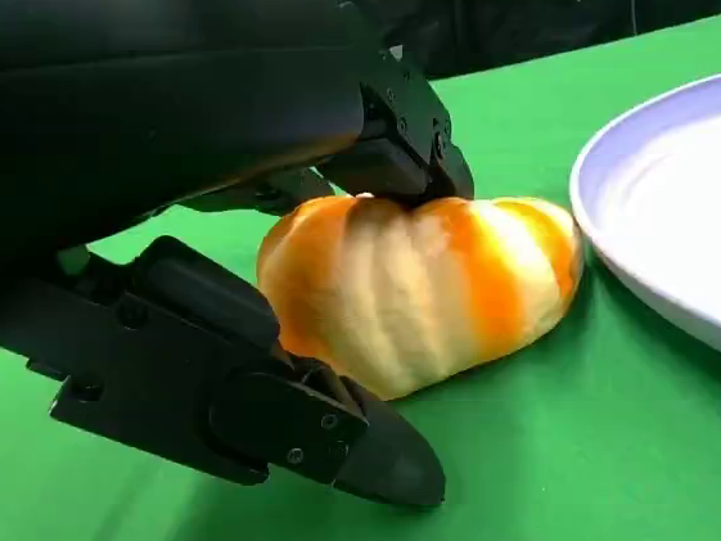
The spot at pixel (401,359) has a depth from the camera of 13.2 cm.
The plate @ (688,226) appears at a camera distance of 17.0 cm.
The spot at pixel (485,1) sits 72.6 cm from the camera.
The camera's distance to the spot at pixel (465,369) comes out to 15.1 cm.
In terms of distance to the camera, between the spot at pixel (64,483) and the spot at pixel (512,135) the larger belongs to the spot at pixel (512,135).
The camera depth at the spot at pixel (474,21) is 74.3 cm.
